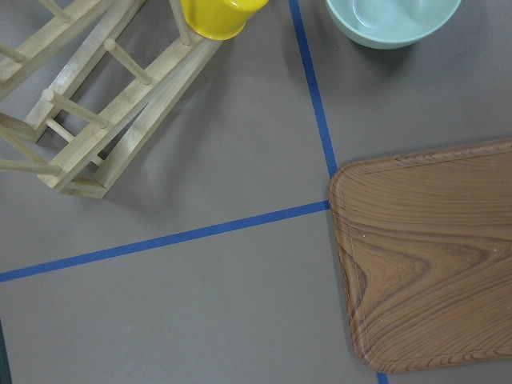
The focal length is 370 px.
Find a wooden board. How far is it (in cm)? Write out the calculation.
Position in the image: (432, 256)
Edge pixels: (418, 152), (448, 366)
Size in pixels = √((448 − 418)² + (366 − 152)²) = 216 px
Actual size ≈ 21.7 cm
Distance from the camera = focal length × actual size / size in pixels = 370 × 21.7 / 216 = 37.2 cm
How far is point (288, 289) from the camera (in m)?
0.40
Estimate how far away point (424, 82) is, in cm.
39.7
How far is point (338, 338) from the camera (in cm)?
38.8
